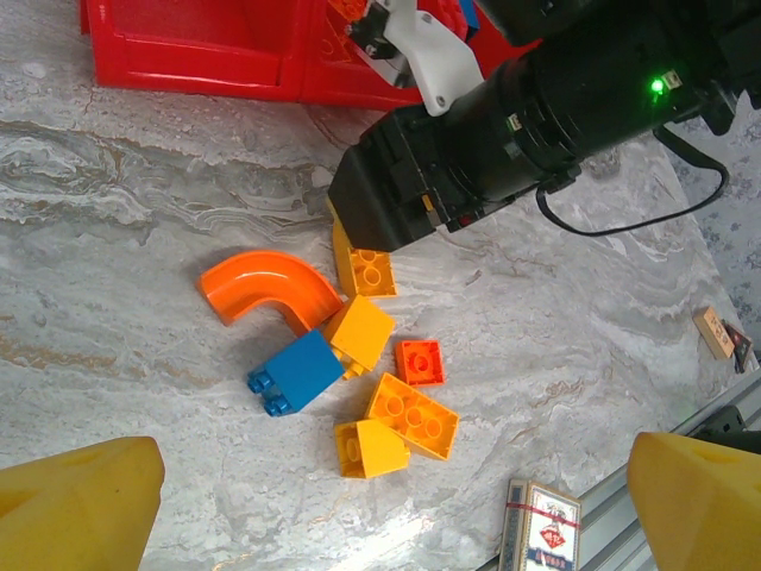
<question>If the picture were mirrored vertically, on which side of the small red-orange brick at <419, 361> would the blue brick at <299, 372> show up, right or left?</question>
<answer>left</answer>
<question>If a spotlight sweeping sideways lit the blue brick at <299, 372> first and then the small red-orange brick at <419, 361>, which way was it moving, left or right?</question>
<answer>right</answer>
